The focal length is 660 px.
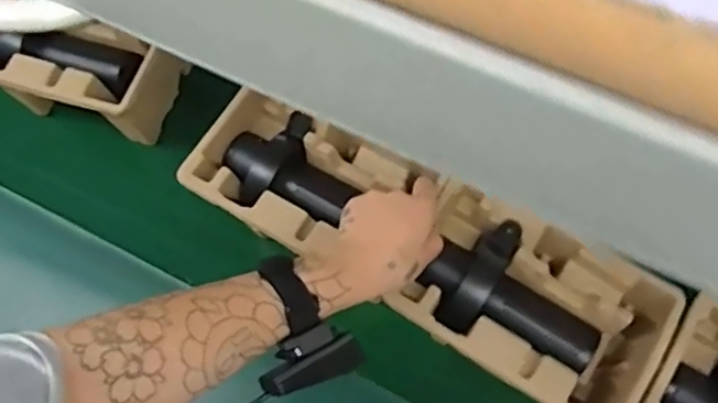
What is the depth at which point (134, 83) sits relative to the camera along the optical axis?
2.155 ft

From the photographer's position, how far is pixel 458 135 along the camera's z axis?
0.94 m

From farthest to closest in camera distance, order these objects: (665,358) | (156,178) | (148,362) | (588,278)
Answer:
(156,178) > (588,278) > (665,358) > (148,362)

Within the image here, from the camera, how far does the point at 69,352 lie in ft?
1.21

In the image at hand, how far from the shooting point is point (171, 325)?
1.337 feet

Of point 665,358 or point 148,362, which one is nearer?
point 148,362

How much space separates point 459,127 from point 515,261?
0.38 meters

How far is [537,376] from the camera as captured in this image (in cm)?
54.8

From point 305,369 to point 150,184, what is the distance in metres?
0.41

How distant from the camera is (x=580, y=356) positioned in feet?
1.89

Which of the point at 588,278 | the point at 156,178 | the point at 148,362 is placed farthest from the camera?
the point at 156,178

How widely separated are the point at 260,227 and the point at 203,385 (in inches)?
8.26

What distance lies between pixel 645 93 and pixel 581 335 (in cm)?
55.3

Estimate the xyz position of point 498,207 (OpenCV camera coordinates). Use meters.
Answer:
(0.126, 0.005, 0.598)

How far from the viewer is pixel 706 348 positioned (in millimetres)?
586

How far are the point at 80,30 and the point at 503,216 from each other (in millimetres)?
482

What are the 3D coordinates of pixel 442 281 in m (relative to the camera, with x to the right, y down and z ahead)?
(0.074, 0.071, 0.587)

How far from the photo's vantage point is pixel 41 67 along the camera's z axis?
67.0 centimetres

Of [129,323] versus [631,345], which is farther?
[631,345]

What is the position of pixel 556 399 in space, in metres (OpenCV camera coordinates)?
(0.163, 0.163, 0.541)

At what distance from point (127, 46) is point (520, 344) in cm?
50.9

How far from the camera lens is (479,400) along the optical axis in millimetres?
644

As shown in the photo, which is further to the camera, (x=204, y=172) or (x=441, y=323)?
(x=204, y=172)
